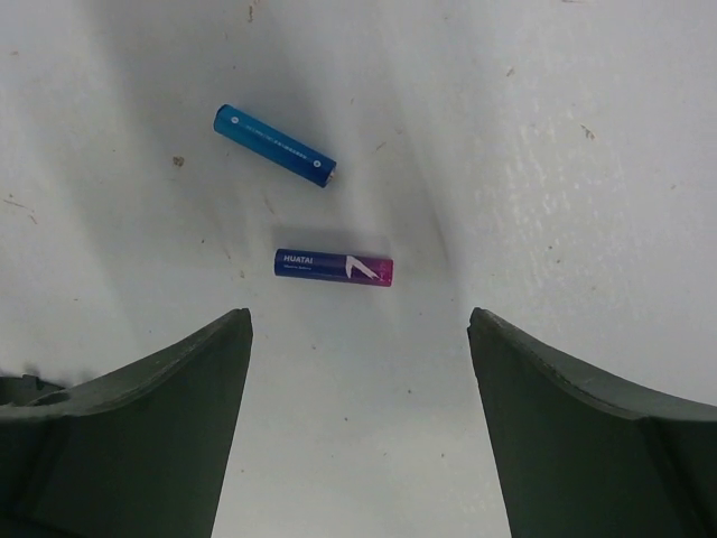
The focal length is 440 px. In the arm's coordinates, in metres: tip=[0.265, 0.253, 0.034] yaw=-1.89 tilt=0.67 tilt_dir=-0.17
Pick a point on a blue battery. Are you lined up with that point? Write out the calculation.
Blue battery: at (238, 126)
Where the gripper would land if it went straight down: (367, 302)
Offset right in the picture ≈ -0.042 m
Offset up in the picture ≈ 0.065 m
Picture right, in the arm's axes = (cos(yaw), sin(yaw)) = (cos(-1.89), sin(-1.89)) = (-0.314, -0.949)
Picture up, in the arm's axes = (-sin(yaw), cos(yaw)) = (0.949, -0.314)
Move = offset right · picture right + offset up · picture up = -0.042 · (-0.314, -0.949) + 0.065 · (0.949, -0.314) = (0.075, 0.019) m
Goal = tip + move = (0.265, 0.253) + (0.075, 0.019) = (0.340, 0.272) m
Distance to move = √(0.075² + 0.019²) = 0.077 m
Lined up (within 0.02 m)? 0.077 ≥ 0.02, so no
